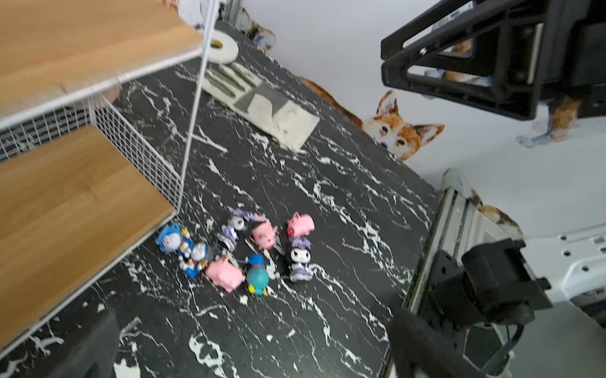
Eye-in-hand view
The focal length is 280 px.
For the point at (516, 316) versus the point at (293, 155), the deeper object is the point at (293, 155).
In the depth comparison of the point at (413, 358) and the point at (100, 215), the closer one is the point at (413, 358).
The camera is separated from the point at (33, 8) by 15.0 centimeters.
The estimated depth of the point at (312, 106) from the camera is 68.6 centimeters.
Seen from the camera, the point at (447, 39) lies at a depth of 16.0 centimeters.
